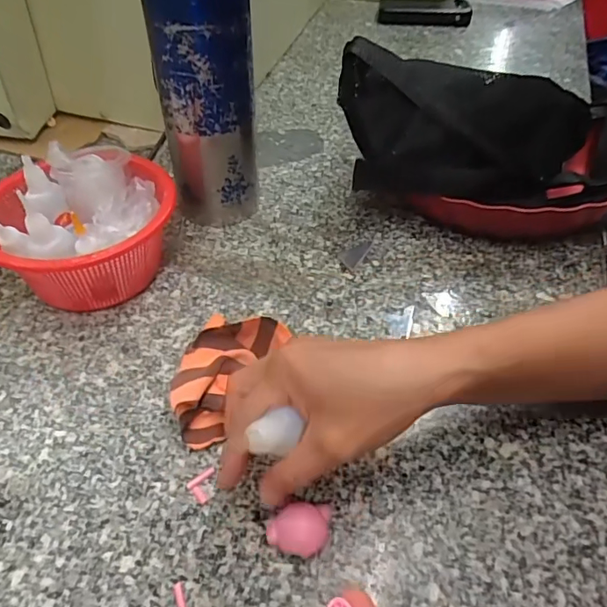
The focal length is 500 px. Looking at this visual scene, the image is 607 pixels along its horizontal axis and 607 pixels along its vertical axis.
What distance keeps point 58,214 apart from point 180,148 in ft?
0.384

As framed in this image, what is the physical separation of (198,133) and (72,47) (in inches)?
10.05

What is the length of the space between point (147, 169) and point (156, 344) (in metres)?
0.154

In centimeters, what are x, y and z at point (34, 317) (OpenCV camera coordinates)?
(-21.6, 1.1, 39.1)

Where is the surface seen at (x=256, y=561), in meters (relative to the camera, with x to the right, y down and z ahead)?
(-0.026, 0.141, 0.274)

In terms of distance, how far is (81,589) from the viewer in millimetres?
261

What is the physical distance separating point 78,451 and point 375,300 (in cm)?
24.5

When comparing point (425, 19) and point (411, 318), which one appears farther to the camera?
point (425, 19)

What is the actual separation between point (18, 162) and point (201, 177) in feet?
0.859

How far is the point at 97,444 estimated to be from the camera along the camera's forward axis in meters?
0.318

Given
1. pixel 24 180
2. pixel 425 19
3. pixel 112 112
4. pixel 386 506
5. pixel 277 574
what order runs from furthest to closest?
pixel 425 19
pixel 112 112
pixel 24 180
pixel 386 506
pixel 277 574

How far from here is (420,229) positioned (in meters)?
0.480

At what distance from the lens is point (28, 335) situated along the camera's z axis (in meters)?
0.379

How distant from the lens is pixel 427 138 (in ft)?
1.395

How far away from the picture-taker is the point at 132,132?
0.593 metres

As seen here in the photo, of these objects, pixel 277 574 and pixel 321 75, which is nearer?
pixel 277 574

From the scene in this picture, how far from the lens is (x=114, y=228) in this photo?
396 millimetres

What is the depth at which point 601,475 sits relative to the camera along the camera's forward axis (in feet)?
1.039

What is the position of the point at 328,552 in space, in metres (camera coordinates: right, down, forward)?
(0.013, 0.137, 0.279)

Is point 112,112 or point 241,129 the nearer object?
point 241,129

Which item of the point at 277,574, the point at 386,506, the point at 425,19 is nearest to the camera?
the point at 277,574

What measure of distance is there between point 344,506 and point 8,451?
0.215 metres

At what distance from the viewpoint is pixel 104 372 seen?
357 millimetres
